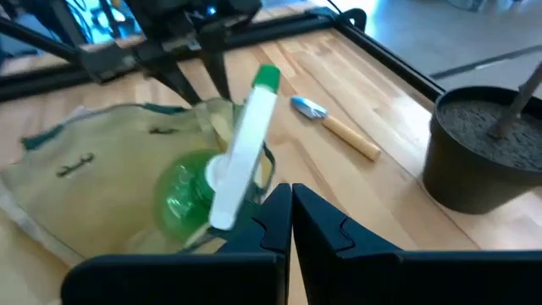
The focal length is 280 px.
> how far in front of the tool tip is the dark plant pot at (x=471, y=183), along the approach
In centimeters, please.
Approximately 13.5 centimeters.
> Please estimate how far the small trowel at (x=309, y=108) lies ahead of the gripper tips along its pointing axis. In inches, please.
Approximately 12.8 inches.
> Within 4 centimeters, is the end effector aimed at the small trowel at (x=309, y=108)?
No.
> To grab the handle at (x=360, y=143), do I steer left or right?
Right.
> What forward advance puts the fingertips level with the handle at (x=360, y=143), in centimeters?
Approximately 24.8 centimeters.
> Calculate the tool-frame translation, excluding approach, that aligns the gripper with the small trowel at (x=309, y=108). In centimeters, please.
Right 5.0 centimeters, down 3.3 centimeters.
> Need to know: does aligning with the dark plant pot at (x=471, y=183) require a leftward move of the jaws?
No.
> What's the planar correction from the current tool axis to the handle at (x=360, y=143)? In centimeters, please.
Right 10.8 centimeters, down 6.3 centimeters.
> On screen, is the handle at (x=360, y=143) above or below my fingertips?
Above.
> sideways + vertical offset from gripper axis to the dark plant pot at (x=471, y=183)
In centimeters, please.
Right 17.9 centimeters, down 6.3 centimeters.
